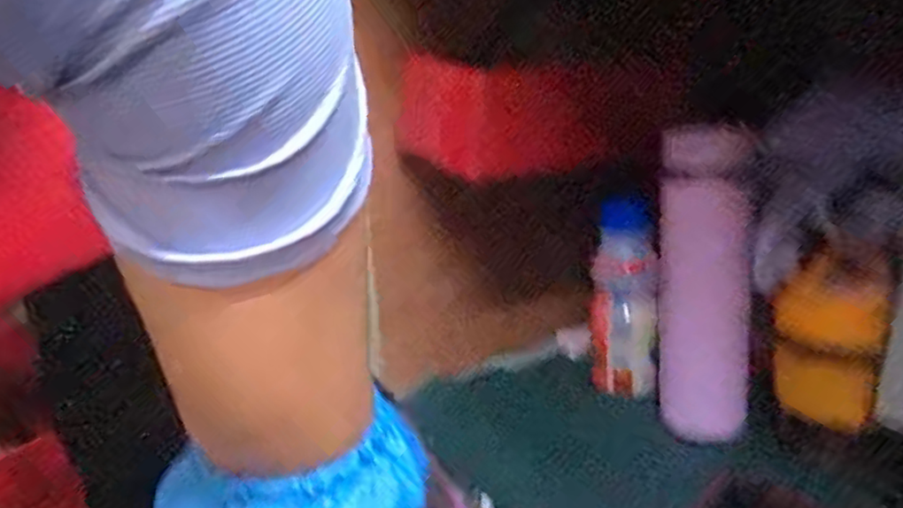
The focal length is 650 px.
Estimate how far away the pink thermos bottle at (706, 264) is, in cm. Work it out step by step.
Edges: (708, 126), (700, 441)
Real span ≈ 23.6 cm
Apparent span = √((708 - 700)² + (441 - 126)²) = 315 px
Depth = focal length · real span / apparent span = 650 · 23.6 / 315 = 48.7 cm
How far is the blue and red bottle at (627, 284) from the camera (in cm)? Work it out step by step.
Edges: (623, 195), (623, 396)
Real span ≈ 17.4 cm
Apparent span = 396 - 195 = 201 px
Depth = focal length · real span / apparent span = 650 · 17.4 / 201 = 56.3 cm
